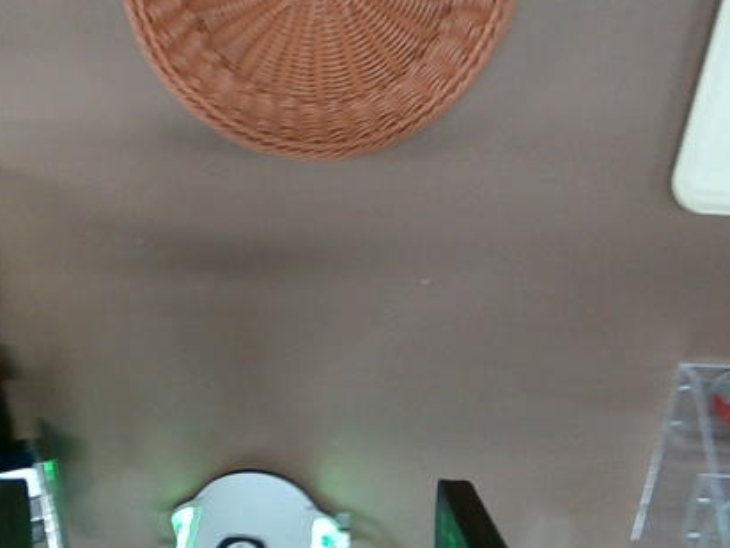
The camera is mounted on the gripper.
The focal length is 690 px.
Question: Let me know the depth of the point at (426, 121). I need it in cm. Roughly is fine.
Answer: Estimated at 55 centimeters.

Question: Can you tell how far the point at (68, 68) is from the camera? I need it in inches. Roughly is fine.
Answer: Maybe 23 inches.

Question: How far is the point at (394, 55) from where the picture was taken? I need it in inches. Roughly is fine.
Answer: The point at (394, 55) sits about 22 inches away.

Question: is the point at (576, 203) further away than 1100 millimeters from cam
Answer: no

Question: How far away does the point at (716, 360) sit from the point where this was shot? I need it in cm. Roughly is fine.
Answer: Around 70 centimeters.

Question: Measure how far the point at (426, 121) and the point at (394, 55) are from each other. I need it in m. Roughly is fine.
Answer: Close to 0.07 meters.

